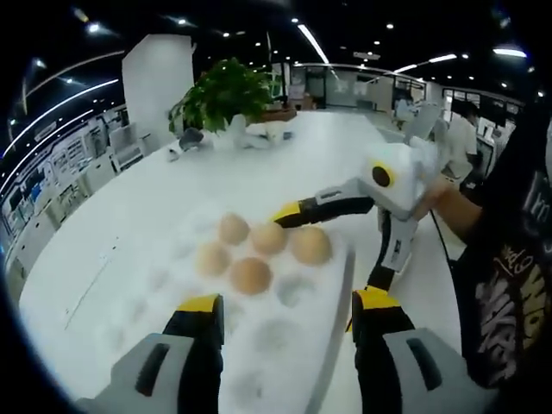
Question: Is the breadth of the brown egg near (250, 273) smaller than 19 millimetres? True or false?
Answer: False

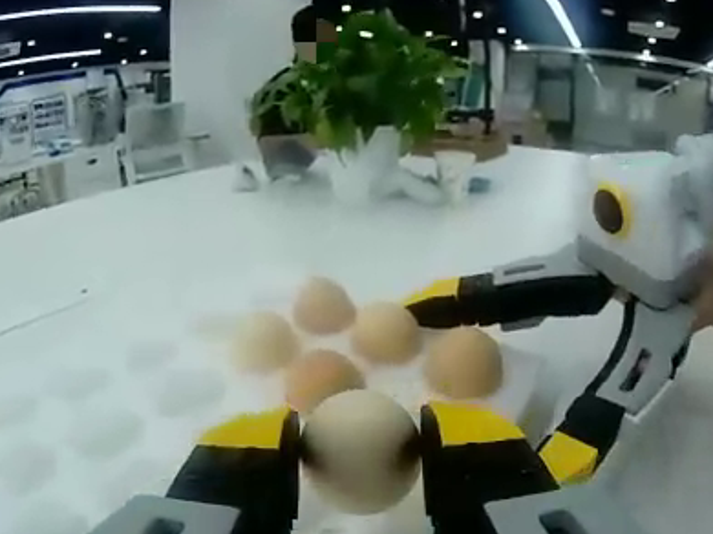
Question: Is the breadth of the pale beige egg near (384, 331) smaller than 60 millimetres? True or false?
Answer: True

